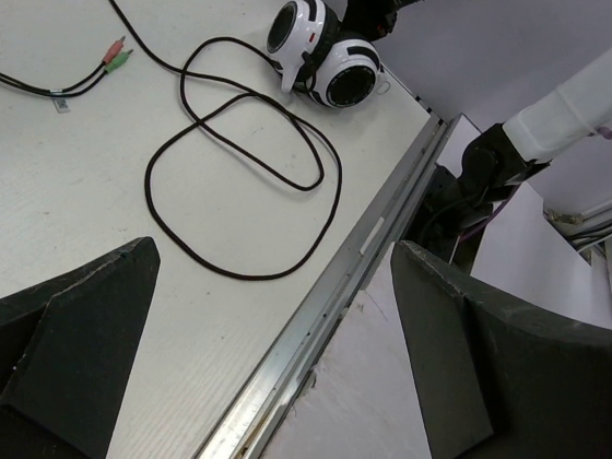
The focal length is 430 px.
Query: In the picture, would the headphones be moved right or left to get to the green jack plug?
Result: left
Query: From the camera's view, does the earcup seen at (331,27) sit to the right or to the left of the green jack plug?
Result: right
